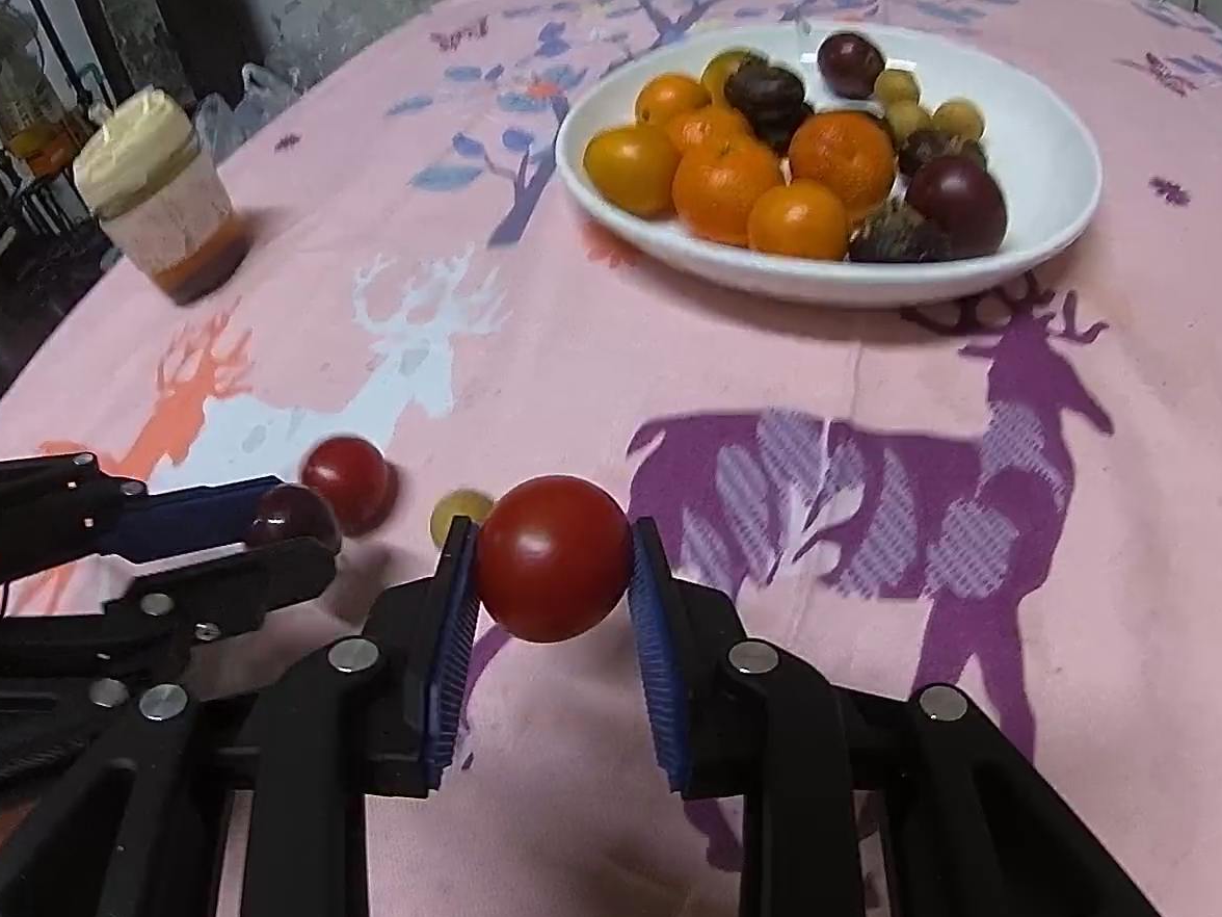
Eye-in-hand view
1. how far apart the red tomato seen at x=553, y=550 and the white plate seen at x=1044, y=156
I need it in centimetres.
roughly 28.2 cm
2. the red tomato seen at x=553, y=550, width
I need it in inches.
roughly 1.1 in
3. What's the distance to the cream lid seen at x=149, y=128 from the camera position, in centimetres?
roughly 28.6 cm
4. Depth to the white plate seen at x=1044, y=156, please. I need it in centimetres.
roughly 21.6 cm
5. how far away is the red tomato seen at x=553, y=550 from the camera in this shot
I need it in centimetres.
roughly 10.4 cm
